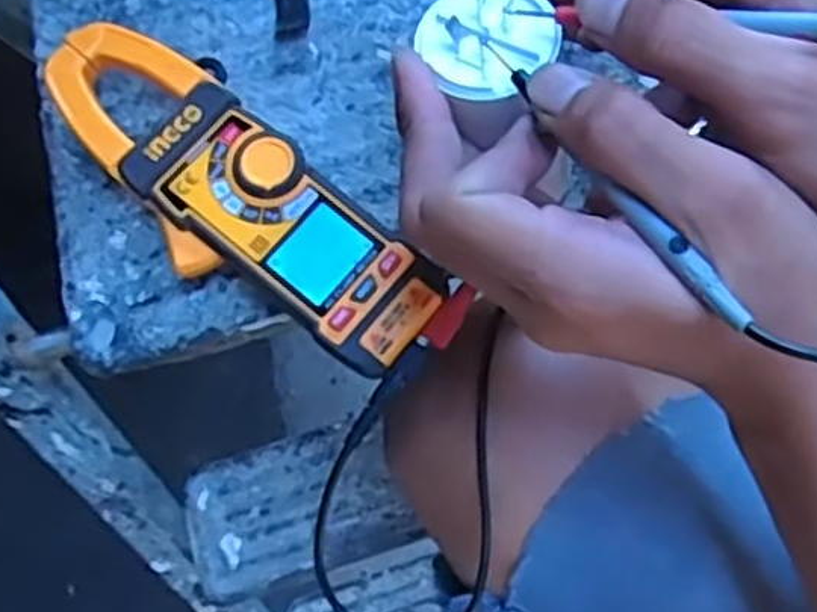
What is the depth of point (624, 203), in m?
0.282
